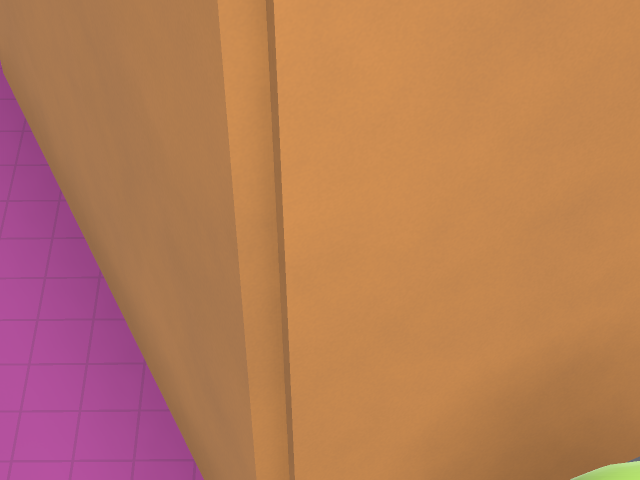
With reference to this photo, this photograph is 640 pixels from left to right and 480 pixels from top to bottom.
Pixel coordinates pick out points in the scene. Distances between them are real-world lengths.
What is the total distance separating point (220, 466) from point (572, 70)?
0.16 m

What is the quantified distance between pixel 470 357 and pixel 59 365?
6.42 inches

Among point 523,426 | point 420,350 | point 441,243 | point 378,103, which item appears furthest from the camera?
point 523,426

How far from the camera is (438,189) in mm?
280

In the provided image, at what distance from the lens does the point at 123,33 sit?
0.30 meters

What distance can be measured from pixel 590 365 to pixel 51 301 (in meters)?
0.19

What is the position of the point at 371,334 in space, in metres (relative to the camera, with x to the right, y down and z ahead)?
(0.012, 0.021, 0.304)

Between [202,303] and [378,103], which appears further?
[202,303]

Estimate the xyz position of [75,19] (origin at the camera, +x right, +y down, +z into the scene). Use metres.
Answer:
(-0.063, -0.057, 0.352)

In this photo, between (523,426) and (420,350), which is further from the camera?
(523,426)

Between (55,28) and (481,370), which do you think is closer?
(481,370)

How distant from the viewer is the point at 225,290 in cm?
29.3

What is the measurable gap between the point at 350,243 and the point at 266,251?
18 millimetres

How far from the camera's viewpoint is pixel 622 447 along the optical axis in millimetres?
400

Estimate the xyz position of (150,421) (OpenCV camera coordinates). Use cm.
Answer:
(-5.3, 5.6, 42.3)

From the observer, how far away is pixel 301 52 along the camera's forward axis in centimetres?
23.8

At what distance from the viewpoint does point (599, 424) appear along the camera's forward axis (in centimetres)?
38.3

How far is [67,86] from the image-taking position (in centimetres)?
40.0

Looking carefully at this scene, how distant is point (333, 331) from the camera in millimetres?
297

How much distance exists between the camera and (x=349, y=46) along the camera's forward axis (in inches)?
9.51

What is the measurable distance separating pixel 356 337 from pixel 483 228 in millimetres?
37

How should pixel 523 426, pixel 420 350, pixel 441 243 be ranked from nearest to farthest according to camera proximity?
1. pixel 441 243
2. pixel 420 350
3. pixel 523 426

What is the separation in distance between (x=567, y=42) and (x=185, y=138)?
0.08m
